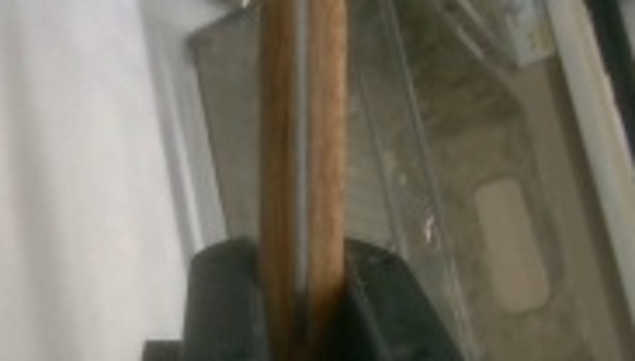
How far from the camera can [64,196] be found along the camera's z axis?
19.5 cm

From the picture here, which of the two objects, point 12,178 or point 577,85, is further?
point 577,85

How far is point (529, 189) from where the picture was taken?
0.472 metres

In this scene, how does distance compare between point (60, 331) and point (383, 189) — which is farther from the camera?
point (383, 189)

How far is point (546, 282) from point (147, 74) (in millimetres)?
299

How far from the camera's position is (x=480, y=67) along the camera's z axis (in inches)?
16.57

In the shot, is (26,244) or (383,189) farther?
(383,189)

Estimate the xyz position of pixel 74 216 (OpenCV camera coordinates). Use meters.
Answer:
(-0.065, 0.010, 0.196)

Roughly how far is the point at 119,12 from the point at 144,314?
0.332ft

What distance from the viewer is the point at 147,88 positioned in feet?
0.814

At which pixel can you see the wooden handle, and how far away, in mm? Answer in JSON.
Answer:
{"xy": [300, 234], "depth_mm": 78}

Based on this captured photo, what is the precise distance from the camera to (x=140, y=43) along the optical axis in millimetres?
252

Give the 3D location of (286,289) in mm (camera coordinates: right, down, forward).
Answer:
(-3, 11, 78)

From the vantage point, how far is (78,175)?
202 millimetres

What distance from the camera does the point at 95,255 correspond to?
19.9 cm

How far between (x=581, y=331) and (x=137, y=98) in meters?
0.312

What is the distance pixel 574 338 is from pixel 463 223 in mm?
94

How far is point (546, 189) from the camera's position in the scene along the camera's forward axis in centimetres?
46.7
